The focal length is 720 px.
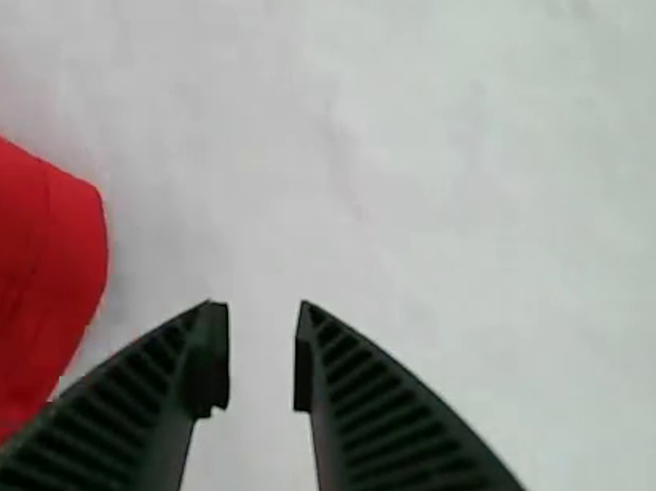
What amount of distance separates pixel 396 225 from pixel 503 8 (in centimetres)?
4.9

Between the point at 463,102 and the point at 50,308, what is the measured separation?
0.319 ft

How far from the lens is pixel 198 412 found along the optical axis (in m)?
0.118

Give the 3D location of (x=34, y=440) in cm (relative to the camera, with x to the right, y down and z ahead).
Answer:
(-3.8, 2.5, 9.0)

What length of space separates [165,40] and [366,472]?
0.346ft

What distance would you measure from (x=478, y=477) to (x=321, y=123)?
0.088m

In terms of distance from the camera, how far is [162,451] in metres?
0.099

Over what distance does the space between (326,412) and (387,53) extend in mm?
84

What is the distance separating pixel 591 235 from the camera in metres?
0.155

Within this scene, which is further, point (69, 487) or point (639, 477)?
point (639, 477)

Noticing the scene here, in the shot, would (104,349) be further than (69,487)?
Yes

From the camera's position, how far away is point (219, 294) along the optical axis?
160 millimetres

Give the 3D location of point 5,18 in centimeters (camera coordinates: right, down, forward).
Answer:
(-7.2, -5.1, 15.5)

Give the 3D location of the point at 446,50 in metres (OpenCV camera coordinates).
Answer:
(0.024, -0.041, 0.152)

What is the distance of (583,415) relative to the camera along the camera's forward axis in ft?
0.520

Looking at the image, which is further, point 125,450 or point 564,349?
point 564,349

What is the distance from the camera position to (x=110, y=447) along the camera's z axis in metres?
0.092

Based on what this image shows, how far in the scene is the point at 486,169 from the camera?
0.154 metres

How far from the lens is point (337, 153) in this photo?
156 mm

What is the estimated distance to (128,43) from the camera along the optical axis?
0.155 m

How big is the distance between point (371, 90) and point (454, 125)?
19 millimetres
